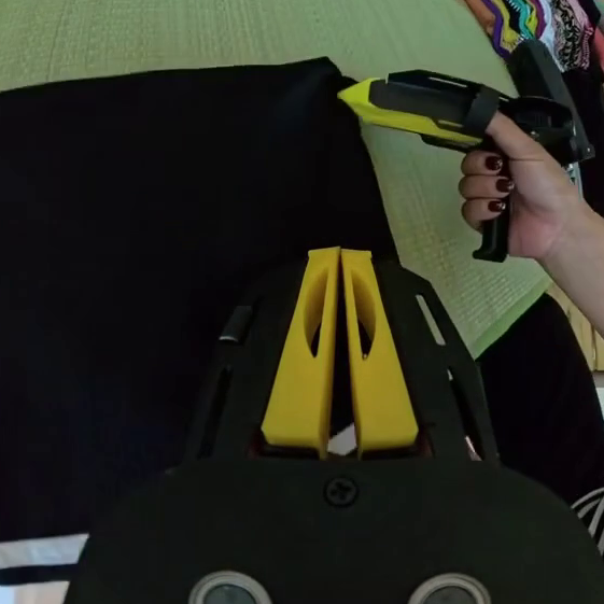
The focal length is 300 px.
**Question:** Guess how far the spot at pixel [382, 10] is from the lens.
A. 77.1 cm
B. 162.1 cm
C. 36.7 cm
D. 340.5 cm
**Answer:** C

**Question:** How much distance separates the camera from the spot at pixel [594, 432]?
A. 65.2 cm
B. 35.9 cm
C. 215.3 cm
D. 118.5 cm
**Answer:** B

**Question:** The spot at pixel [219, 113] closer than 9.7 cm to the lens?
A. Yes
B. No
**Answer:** B

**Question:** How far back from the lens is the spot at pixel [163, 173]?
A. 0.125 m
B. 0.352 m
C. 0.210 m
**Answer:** C

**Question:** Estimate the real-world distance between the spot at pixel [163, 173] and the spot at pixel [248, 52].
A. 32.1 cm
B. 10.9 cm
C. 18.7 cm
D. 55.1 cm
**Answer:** C

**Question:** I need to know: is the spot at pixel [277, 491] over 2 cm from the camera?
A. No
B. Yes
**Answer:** B

